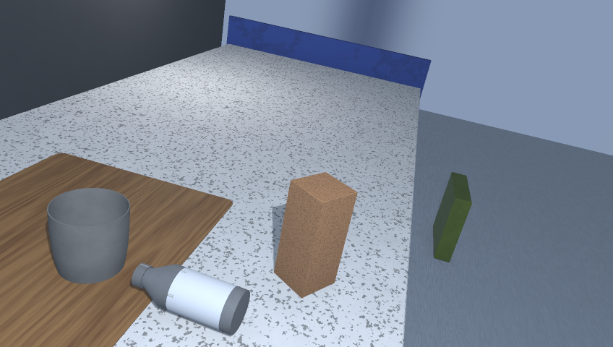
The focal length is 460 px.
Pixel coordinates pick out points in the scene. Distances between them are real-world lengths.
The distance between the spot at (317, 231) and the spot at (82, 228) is 11.5 inches.
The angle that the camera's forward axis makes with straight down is 65°.
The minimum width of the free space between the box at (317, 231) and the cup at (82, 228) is 8.2 inches.
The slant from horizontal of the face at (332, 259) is 90°.
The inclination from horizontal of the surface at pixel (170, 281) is 35°.
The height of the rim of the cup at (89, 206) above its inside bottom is 3.4 inches.
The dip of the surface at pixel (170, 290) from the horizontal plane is 56°.
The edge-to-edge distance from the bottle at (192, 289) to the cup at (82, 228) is 1.6 inches.
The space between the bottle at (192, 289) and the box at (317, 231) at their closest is 3.4 inches.
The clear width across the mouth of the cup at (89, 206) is 3.8 inches.
